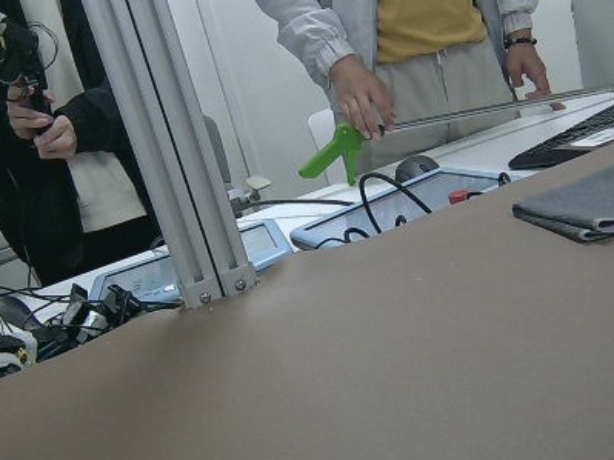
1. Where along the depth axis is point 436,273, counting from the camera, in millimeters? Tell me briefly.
In camera coordinates, point 436,273 has a depth of 577 millimeters.
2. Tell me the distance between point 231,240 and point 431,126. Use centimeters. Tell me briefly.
Point 431,126 lies at a distance from point 231,240 of about 95.9 centimeters.
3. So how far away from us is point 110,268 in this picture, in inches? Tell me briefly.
The distance from the camera to point 110,268 is 49.8 inches.
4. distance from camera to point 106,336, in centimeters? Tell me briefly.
From the viewpoint of this photo, point 106,336 is 63.4 centimeters away.
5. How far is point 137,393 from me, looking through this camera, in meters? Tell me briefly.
Point 137,393 appears at a camera distance of 0.509 meters.
